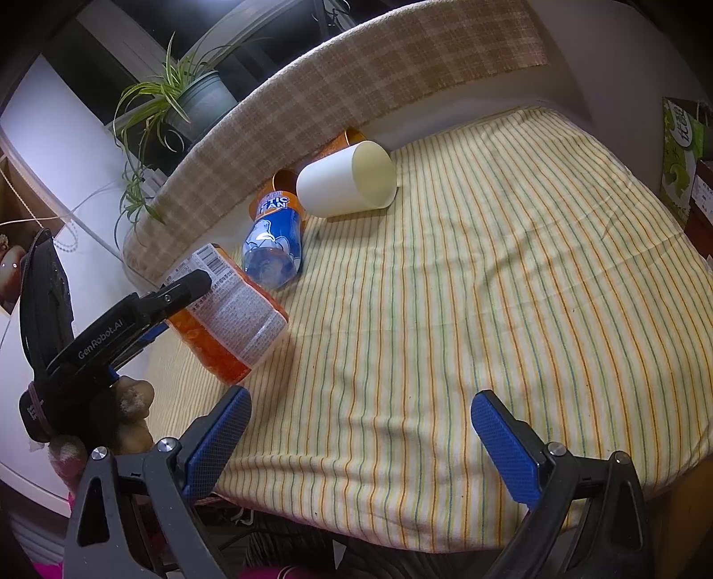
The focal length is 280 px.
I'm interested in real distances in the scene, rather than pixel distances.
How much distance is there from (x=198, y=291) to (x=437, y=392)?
16.6cm

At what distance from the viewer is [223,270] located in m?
0.186

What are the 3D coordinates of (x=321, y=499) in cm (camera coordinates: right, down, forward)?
(-2.4, 12.4, 14.6)

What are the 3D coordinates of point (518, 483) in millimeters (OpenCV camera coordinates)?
(50, 54, 62)

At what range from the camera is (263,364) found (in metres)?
0.251

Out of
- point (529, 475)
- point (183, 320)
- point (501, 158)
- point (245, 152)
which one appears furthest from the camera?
point (245, 152)

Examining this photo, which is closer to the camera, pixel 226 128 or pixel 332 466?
pixel 332 466

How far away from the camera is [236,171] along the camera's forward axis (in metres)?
0.366

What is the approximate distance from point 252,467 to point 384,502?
12.0 cm

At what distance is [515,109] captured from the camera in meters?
0.254

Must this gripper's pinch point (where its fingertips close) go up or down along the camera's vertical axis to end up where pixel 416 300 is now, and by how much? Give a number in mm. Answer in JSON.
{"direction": "up", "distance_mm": 43}

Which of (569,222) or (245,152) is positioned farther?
(245,152)

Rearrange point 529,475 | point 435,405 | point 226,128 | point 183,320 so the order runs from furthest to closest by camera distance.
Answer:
point 226,128 → point 183,320 → point 435,405 → point 529,475

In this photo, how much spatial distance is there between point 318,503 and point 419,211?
10.13 inches

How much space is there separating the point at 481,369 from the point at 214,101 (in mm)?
585

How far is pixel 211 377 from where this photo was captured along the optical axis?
11.48 inches

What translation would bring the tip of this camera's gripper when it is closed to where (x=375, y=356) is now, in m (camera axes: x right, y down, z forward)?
(0.011, -0.003, 0.060)

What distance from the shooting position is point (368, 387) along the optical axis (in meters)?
0.177

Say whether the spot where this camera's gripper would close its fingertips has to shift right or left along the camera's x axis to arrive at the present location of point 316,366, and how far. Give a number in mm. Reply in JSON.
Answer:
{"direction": "left", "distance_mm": 35}

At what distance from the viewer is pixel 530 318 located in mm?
138

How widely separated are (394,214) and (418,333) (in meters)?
0.141

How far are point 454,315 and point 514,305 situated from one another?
41 millimetres

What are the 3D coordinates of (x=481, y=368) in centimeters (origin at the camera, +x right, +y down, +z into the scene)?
(7.0, 3.4, 14.3)

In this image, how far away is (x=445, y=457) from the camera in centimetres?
12.5

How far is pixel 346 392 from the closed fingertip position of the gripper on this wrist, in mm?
62

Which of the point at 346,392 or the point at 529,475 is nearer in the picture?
the point at 529,475

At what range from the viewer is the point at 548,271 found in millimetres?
144
